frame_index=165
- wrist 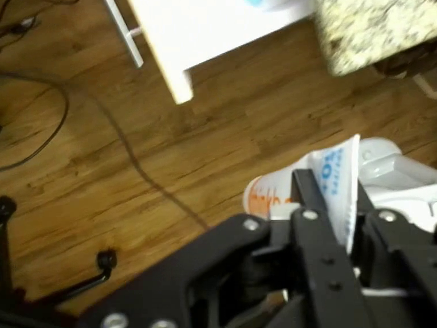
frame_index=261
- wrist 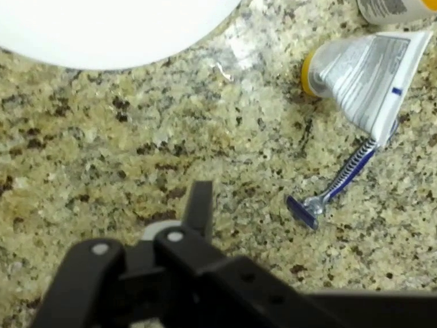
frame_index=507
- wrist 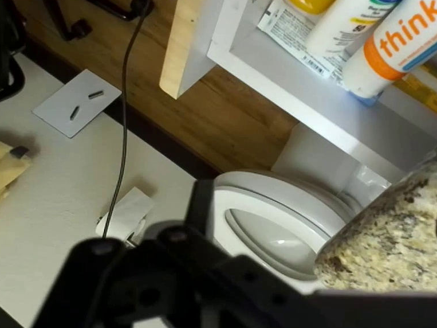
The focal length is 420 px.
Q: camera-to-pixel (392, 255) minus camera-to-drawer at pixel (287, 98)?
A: -0.07 m.
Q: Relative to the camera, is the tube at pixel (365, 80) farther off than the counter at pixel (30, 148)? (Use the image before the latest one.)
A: No.
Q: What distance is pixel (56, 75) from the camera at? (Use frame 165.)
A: 1.28 m.
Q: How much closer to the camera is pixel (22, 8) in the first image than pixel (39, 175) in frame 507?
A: 0.36 m.
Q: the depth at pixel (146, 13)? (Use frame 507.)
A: 1.42 m.
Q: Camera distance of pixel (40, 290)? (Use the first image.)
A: 1.62 m.
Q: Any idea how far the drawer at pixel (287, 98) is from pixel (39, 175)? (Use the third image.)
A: 1.40 m.
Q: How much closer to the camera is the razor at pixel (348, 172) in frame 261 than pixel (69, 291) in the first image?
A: 1.14 m.
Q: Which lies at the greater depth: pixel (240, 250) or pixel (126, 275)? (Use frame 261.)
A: Pixel (240, 250).
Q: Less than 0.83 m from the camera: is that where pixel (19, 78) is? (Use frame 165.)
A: No.
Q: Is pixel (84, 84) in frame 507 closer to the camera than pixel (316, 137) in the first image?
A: No.
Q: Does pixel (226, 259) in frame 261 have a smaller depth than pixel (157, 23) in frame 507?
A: Yes.
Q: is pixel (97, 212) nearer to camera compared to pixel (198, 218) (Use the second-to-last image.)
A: No.
